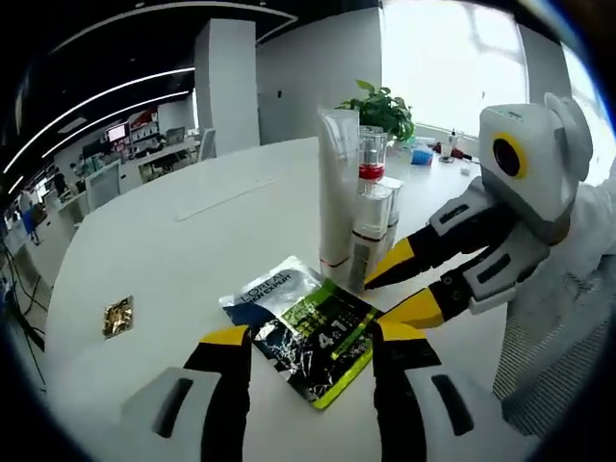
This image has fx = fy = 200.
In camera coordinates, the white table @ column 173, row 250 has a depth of 29.4 cm.
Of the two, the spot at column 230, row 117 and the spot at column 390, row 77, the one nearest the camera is the spot at column 390, row 77.
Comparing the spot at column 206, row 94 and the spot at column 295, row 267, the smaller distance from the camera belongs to the spot at column 295, row 267.
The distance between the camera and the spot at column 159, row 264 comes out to 26.3 cm.
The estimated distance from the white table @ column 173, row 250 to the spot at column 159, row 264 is 3.9 cm.
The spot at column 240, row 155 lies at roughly 88.6 cm from the camera.
